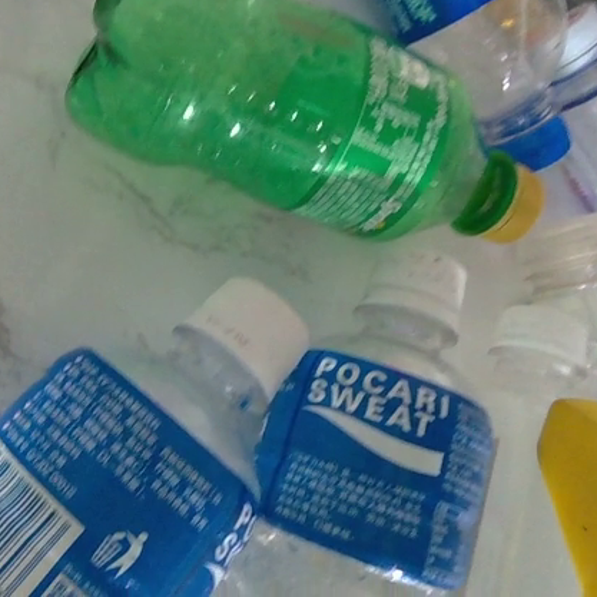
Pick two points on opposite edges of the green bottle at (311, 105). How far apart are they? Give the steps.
True span ~ 5.5 cm
Endpoints: (264, 201), (354, 22)
Span in the image = sqrt((354 - 264)**2 + (201 - 22)**2) = 200 px
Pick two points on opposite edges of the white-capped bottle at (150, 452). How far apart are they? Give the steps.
True span ~ 5.5 cm
Endpoints: (10, 409), (257, 485)
Span in the image = sqrt((257 - 10)**2 + (485 - 409)**2) = 258 px
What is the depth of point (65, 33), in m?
0.178
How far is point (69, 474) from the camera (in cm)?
10.7
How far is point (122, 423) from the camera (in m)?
0.113
